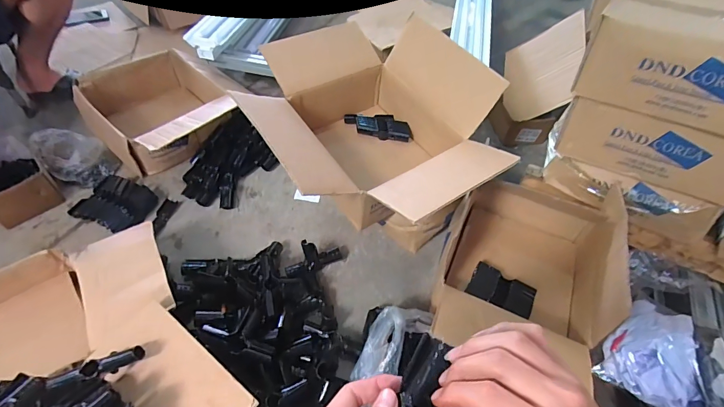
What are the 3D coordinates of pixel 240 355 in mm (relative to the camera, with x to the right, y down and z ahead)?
(-203, 254, 647)

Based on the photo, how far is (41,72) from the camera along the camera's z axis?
1146 millimetres

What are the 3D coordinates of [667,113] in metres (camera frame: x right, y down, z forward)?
(0.492, -0.145, 0.603)

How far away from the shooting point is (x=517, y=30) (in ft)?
5.166

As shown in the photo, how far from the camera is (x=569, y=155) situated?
0.760 metres

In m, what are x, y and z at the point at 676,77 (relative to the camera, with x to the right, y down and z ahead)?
(0.473, -0.189, 0.564)

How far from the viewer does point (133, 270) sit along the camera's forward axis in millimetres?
718

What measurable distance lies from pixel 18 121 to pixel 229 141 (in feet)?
2.182

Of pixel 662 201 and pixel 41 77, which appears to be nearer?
pixel 662 201

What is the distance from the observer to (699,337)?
0.677 meters

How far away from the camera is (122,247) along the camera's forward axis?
767 mm

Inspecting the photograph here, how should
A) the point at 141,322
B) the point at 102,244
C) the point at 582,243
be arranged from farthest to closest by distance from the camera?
the point at 582,243
the point at 102,244
the point at 141,322

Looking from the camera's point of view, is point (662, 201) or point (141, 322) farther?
point (662, 201)

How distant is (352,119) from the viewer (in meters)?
0.964

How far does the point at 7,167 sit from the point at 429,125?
3.500ft

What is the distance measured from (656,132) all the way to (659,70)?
11.7 centimetres

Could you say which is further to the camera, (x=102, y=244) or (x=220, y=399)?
(x=102, y=244)

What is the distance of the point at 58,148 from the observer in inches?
42.15

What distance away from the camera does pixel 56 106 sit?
1.245m

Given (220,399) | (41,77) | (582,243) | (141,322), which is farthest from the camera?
(41,77)

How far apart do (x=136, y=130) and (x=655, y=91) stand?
1240mm

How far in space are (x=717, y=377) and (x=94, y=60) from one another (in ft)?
6.279

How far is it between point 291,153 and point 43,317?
59.5 cm
